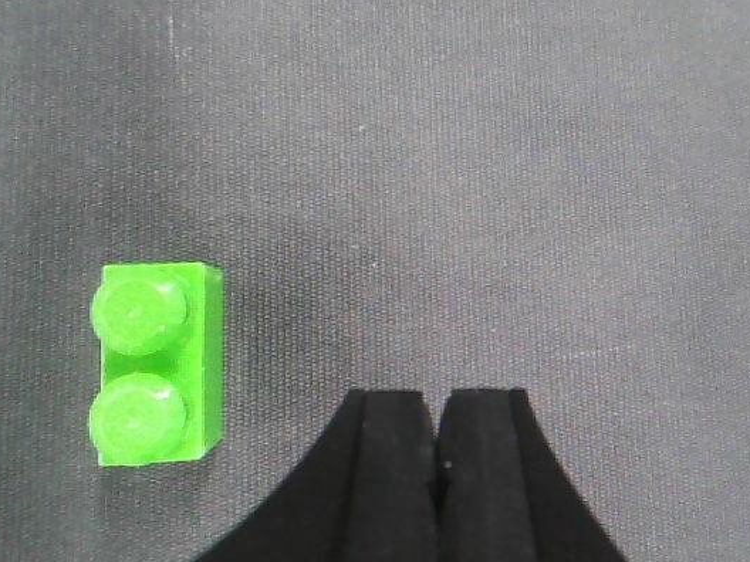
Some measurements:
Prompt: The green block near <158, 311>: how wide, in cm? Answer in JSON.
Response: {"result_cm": 3.9}

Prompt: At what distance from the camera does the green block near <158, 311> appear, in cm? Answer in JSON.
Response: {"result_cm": 21.1}

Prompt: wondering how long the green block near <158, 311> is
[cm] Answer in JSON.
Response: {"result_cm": 5.9}

